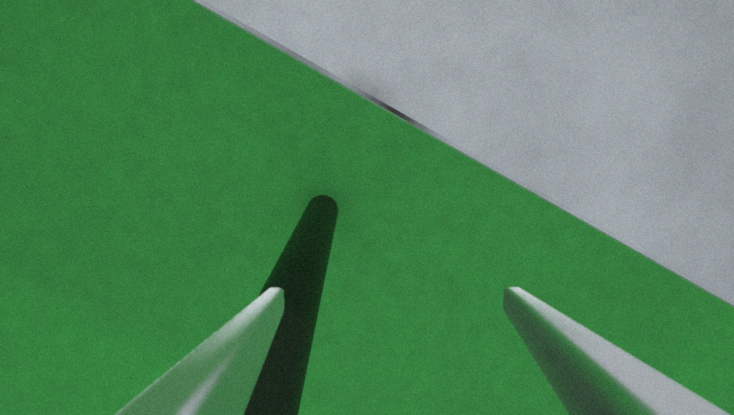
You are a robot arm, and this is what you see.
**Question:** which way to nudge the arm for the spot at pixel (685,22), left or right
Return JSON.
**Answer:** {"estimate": "right"}

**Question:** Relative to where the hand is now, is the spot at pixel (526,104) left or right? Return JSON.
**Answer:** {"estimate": "right"}

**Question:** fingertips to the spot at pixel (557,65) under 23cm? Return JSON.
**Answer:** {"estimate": true}

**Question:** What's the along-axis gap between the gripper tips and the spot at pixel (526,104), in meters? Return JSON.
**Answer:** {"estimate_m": 0.096}

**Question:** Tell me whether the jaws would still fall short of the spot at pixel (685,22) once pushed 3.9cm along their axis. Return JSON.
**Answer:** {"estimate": true}

